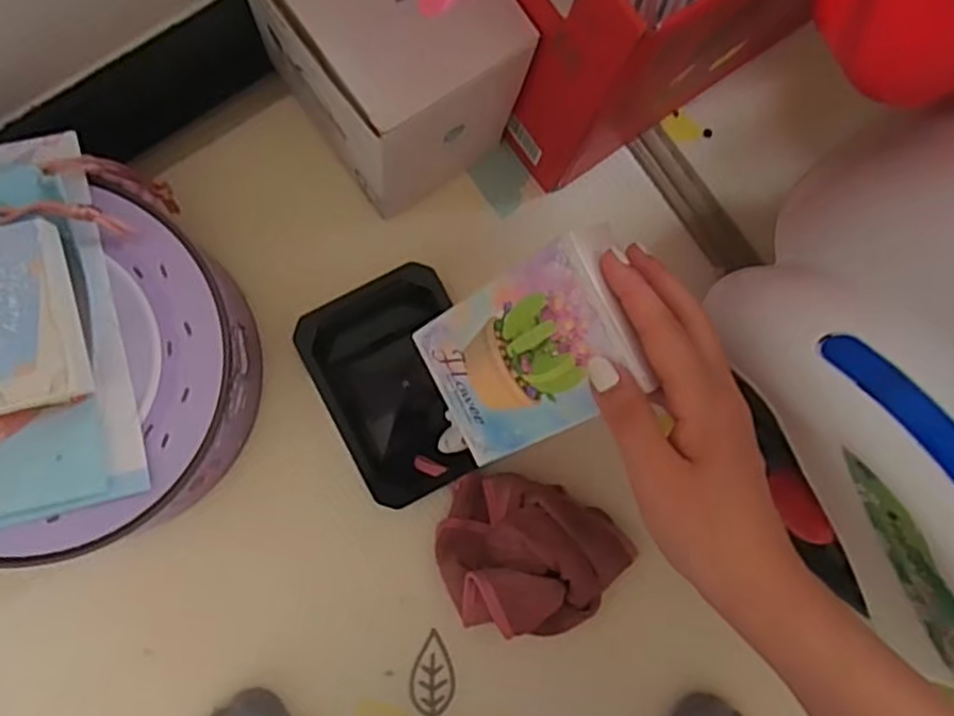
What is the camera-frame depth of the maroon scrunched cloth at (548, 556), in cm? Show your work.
Edges: (435, 556), (636, 556)
Actual span parallel to the image plane ≈ 12.7 cm
Span in the image = 636 - 435 = 201 px
Focal length ≈ 700 px
Distance from the camera = focal length × actual span / span in the image = 700 × 12.7 / 201 = 44.2 cm
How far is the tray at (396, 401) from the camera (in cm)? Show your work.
Edges: (356, 287), (453, 481)
Actual span parallel to the image plane ≈ 13.8 cm
Span in the image = √((453 - 356)² + (481 - 287)²) = 217 px
Distance from the camera = focal length × actual span / span in the image = 700 × 13.8 / 217 = 44.5 cm
